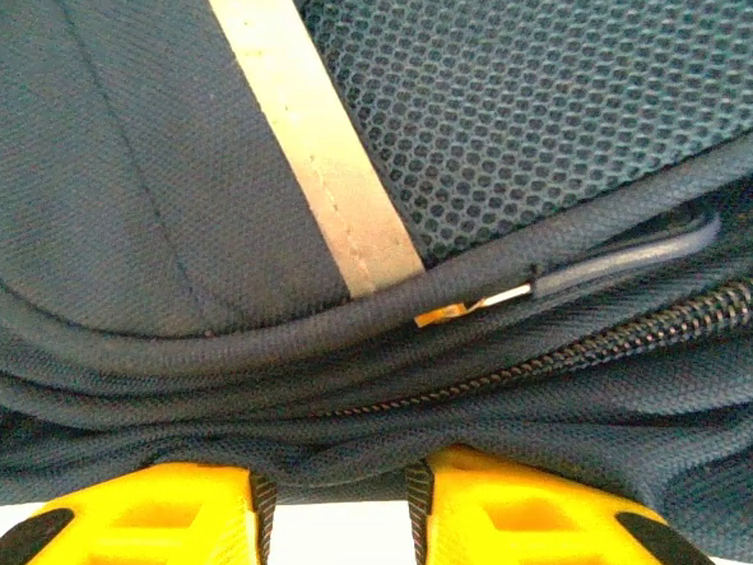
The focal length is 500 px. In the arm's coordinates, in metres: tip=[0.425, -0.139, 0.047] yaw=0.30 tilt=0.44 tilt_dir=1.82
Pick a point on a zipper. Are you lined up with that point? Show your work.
Zipper: at (681, 320)
Spot straight below the gripper: (343, 460)
Offset right in the image ≈ 0.051 m
Offset up in the image ≈ 0.028 m
Image right, in the arm's axes = (cos(yaw), sin(yaw)) = (cos(0.30), sin(0.30)) = (0.955, 0.296)
Image up, in the arm's axes = (-sin(yaw), cos(yaw)) = (-0.296, 0.955)
Move = offset right × image right + offset up × image up = 0.051 × (0.955, 0.296) + 0.028 × (-0.296, 0.955) = (0.040, 0.042) m
Target = tip + move = (0.425, -0.139) + (0.040, 0.042) = (0.465, -0.097) m
Length of the move = √(0.040² + 0.042²) = 0.058 m
Lined up (within 0.02 m)? 0.058 ≥ 0.02, so no
